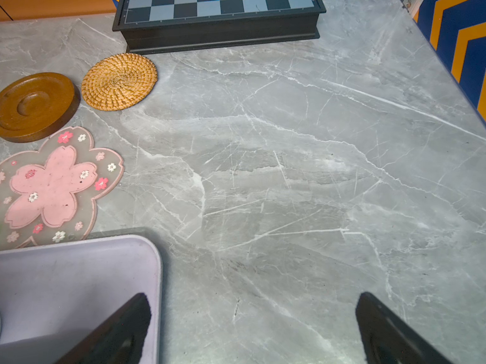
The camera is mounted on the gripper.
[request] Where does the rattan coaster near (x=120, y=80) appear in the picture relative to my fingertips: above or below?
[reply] Above
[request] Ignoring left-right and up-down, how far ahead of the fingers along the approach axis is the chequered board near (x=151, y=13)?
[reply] 0.335 m
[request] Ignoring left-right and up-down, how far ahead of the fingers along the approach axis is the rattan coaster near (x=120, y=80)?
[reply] 0.281 m
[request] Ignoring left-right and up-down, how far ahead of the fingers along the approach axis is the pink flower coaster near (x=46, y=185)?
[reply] 0.162 m
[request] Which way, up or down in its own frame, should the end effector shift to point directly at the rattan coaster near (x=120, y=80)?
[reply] Up
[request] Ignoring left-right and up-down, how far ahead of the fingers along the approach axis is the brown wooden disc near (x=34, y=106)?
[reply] 0.249 m
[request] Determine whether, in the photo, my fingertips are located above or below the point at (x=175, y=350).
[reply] Above
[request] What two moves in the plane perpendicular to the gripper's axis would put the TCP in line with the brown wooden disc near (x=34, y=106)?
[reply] 0.299 m to the left, 0.043 m up
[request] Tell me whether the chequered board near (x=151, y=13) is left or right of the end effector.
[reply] Left
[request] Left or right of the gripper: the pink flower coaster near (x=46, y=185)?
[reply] Left
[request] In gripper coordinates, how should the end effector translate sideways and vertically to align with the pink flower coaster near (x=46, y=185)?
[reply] 0.238 m to the left, 0.027 m down
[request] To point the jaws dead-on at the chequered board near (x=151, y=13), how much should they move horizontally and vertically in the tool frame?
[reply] 0.148 m to the left, 0.157 m up
